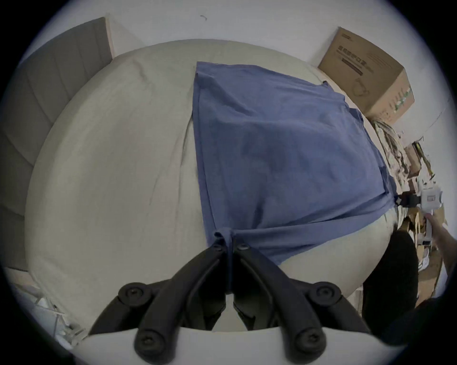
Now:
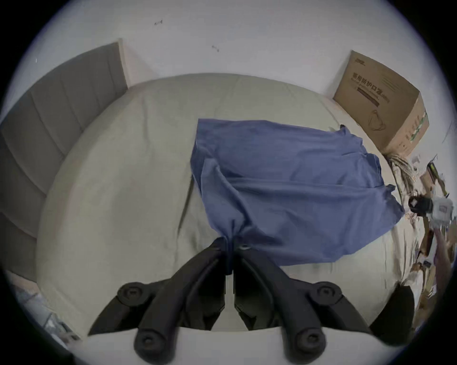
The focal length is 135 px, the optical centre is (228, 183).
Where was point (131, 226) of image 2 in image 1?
[132, 141]
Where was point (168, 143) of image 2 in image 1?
[168, 81]
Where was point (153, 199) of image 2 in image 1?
[157, 116]
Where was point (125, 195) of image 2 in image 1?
[126, 120]
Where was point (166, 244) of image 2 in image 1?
[172, 148]
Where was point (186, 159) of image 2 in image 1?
[187, 88]
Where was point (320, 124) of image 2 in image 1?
[305, 80]
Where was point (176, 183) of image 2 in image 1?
[180, 103]
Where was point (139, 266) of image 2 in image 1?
[139, 177]
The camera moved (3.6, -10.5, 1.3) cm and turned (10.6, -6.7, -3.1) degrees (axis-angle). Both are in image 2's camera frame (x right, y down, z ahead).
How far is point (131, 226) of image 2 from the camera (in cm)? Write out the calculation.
Match in image 1: (132, 141)
Lens distortion: too large to triangulate
Depth by eye ≈ 17.2 cm
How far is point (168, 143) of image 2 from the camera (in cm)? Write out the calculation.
Match in image 1: (168, 81)
Lens distortion: too large to triangulate
Depth by eye ≈ 27.1 cm
